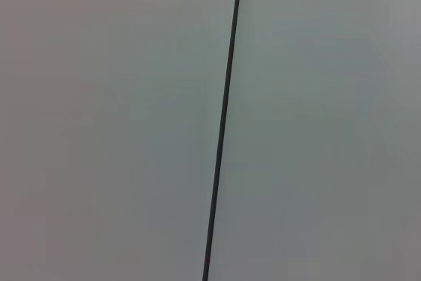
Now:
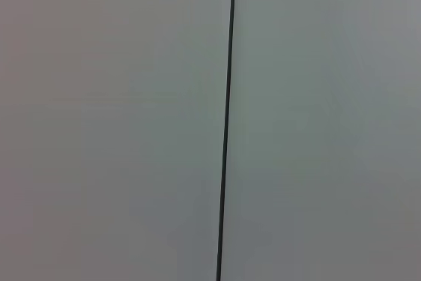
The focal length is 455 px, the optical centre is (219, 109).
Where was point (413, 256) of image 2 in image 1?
out of view
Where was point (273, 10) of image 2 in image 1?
out of view
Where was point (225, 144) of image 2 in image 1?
[229, 59]
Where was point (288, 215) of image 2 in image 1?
[301, 147]
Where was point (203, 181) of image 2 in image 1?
[200, 101]
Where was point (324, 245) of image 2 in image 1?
[342, 184]
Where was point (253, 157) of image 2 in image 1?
[262, 77]
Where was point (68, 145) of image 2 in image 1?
[33, 42]
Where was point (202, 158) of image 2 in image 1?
[200, 73]
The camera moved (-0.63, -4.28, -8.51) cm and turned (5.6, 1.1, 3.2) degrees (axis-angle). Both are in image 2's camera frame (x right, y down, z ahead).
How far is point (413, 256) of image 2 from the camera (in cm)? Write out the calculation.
Same point in image 1: out of view, so can't triangulate
Estimated depth ≈ 45.0 cm
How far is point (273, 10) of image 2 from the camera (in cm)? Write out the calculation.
Same point in image 1: out of view, so can't triangulate
Estimated depth ≈ 53.5 cm
